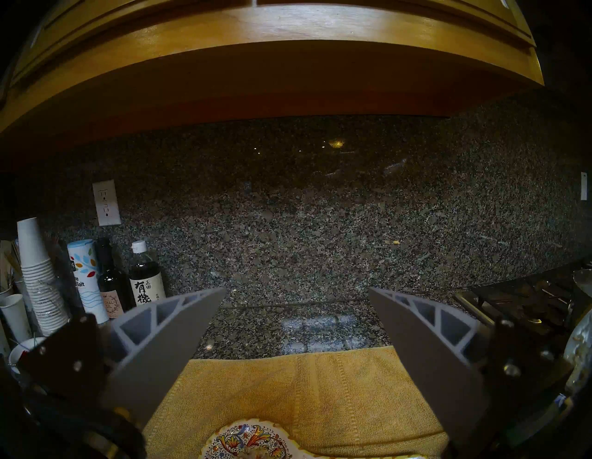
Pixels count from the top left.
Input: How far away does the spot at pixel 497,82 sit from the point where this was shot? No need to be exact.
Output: The camera is separated from the spot at pixel 497,82 by 26 centimetres.
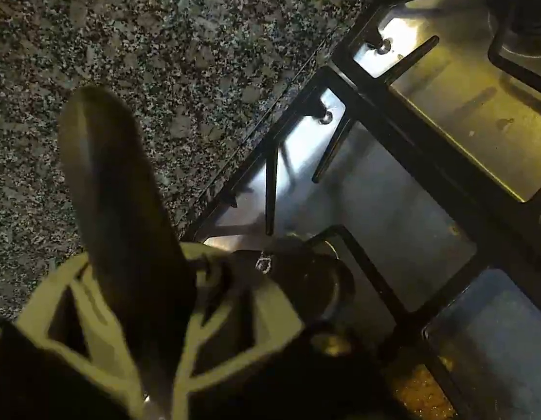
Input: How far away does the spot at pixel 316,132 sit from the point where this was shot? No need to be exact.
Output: The camera is separated from the spot at pixel 316,132 by 43 centimetres.
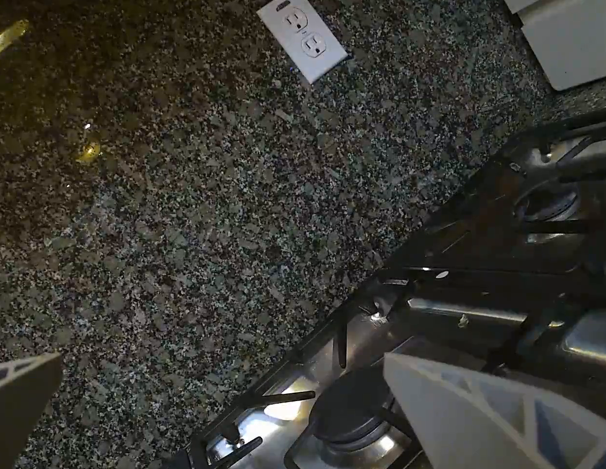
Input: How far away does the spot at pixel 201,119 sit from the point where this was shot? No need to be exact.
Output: The camera is separated from the spot at pixel 201,119 by 54 centimetres.
